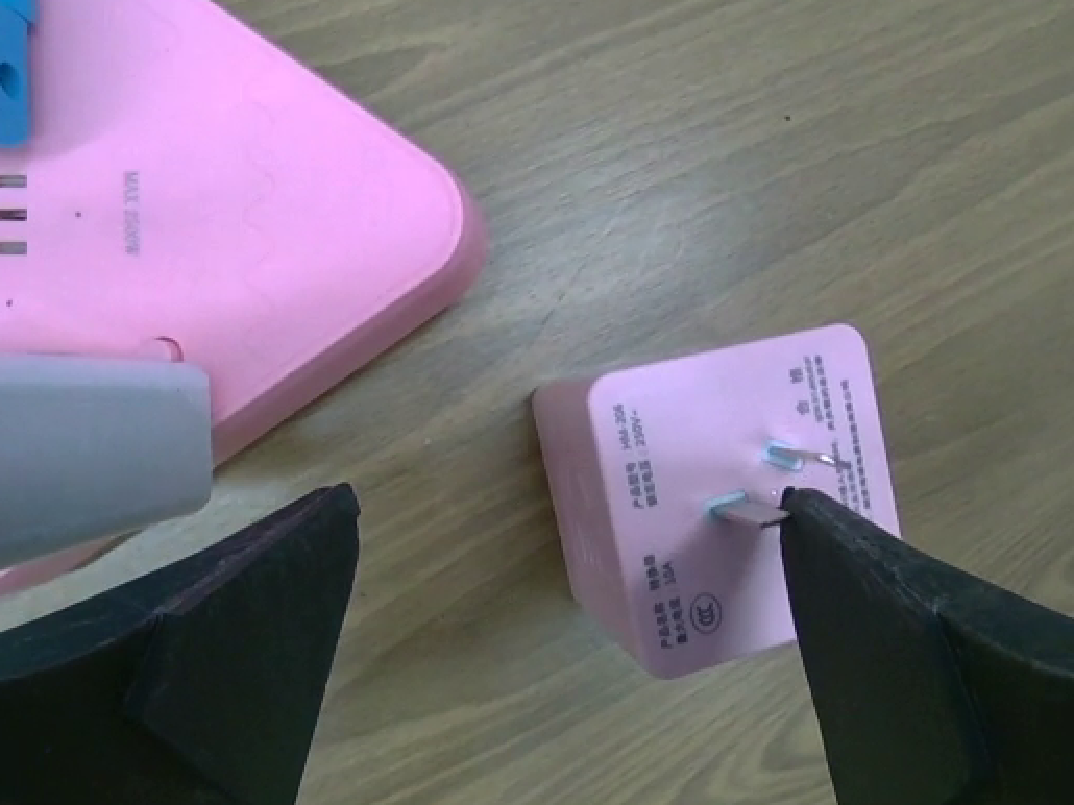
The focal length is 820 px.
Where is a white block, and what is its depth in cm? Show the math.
Location: (63, 453)
Endpoints: (69, 357), (69, 547)
Span in the image = 547 - 357 = 190 px
Actual span ≈ 2.6 cm
Distance = focal length × actual span / span in the image = 820 × 2.6 / 190 = 11.2 cm
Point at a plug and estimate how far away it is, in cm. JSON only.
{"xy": [720, 497], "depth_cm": 15.5}
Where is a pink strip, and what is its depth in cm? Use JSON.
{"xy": [201, 238], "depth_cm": 15.2}
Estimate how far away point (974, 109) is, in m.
0.233
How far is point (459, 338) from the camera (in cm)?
20.4
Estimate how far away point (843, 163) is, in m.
0.225
